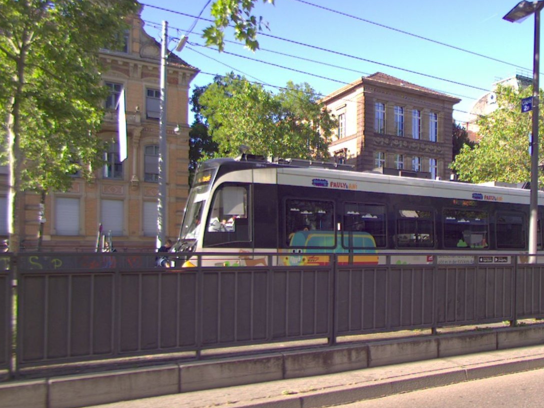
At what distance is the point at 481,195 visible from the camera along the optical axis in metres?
15.4

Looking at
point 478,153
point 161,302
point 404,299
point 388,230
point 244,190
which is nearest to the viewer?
point 161,302

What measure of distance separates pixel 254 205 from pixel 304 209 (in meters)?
3.30

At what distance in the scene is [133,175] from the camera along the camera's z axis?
36.9 meters

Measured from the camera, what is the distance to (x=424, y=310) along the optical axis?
5659 millimetres

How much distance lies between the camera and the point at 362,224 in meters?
13.5

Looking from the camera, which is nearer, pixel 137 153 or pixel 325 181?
pixel 325 181

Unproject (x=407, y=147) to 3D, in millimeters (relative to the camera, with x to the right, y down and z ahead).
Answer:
(13291, -5338, 47183)

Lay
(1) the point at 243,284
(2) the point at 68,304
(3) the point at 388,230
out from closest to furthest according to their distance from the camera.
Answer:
(2) the point at 68,304 → (1) the point at 243,284 → (3) the point at 388,230

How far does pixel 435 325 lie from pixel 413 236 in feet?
27.5

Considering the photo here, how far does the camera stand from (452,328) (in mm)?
5738

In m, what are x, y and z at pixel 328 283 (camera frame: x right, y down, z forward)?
(0.60, 0.80, 5.06)

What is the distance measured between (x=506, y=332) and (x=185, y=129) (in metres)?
35.1

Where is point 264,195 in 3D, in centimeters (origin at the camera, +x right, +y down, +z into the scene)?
(-16, -21, 1244)

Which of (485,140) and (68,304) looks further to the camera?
(485,140)

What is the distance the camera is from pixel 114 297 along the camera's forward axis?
14.1 feet

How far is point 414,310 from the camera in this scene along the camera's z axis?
5.59 m

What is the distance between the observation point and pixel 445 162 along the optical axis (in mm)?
48929

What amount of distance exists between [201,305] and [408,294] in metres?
2.47

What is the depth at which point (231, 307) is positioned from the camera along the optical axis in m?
4.69

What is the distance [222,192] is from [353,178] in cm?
371

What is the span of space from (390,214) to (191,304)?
10137 millimetres

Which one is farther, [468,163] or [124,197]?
[468,163]
